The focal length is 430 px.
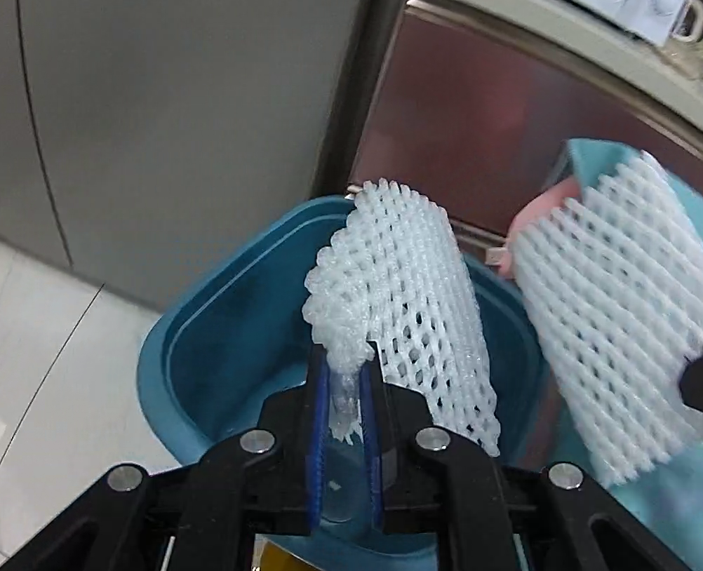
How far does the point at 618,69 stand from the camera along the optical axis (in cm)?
42.0

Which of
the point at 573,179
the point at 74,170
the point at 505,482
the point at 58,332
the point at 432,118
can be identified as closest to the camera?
the point at 505,482

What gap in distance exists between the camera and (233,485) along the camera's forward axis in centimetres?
6.8

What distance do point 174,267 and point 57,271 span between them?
0.47m

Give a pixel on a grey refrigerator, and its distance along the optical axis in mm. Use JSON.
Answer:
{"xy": [169, 25], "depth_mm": 408}

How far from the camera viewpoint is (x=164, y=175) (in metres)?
0.59

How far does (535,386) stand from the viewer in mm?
220

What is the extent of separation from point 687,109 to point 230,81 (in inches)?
24.25

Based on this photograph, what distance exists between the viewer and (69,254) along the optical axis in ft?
2.65

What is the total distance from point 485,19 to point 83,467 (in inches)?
40.44

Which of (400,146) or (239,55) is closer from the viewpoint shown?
(239,55)

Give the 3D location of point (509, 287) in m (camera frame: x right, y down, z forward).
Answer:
(0.094, 0.002, 0.246)

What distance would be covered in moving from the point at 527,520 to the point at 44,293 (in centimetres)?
114.4

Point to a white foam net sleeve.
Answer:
(407, 312)

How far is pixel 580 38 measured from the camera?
409 mm

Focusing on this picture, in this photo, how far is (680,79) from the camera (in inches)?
17.64

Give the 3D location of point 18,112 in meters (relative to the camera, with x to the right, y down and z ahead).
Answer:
(-0.578, -0.285, 0.535)

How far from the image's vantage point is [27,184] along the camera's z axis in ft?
2.17

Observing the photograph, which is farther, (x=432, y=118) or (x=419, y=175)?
(x=419, y=175)

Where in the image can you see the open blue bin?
(169, 354)
